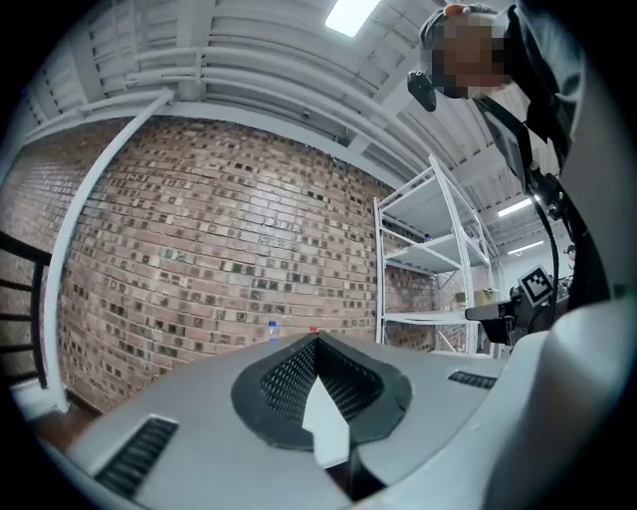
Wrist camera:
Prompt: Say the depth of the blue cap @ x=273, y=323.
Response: 0.571 m

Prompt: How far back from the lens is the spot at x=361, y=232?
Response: 1.172 m

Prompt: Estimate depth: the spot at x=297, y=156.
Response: 1.116 m

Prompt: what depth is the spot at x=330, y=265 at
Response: 0.979 m

